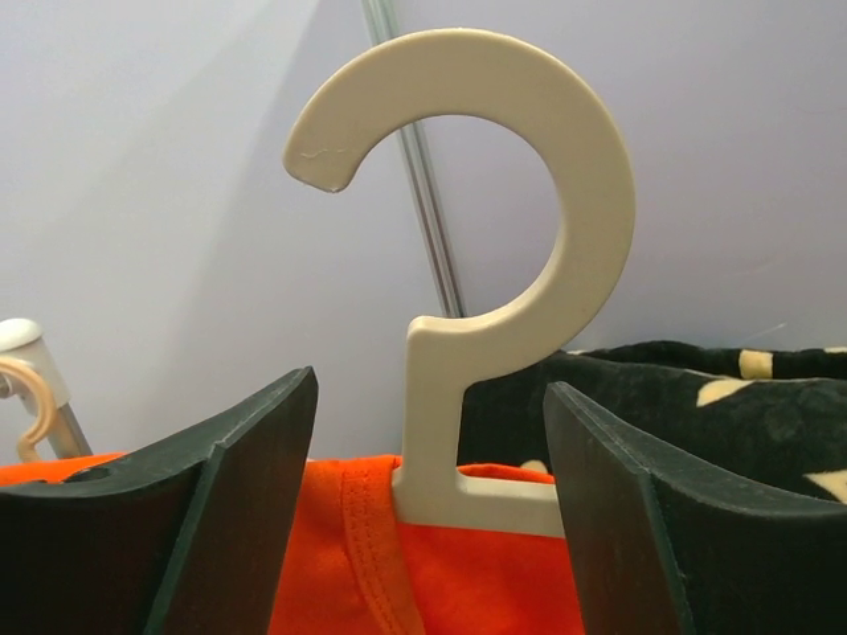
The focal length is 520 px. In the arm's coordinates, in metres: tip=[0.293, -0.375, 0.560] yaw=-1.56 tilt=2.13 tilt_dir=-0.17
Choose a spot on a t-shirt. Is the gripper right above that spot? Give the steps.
T-shirt: at (363, 572)
Spot straight below the gripper: (469, 530)
Error right in the picture: about -0.031 m
Error up in the picture: about -0.018 m
Picture right, in the arm's axes = (cos(yaw), sin(yaw)) = (cos(-1.56), sin(-1.56)) = (0.011, -1.000)
Picture up, in the arm's axes = (-sin(yaw), cos(yaw)) = (1.000, 0.011)
Move = error right * picture right + error up * picture up = -0.031 * (0.011, -1.000) + (-0.018) * (1.000, 0.011) = (-0.018, 0.031) m
Target = tip + move = (0.293, -0.375) + (-0.018, 0.031) = (0.275, -0.344) m
Length of the move = sqrt((-0.018)^2 + 0.031^2) = 0.036 m
Lined up (within 0.02 m)? 0.036 >= 0.02, so no
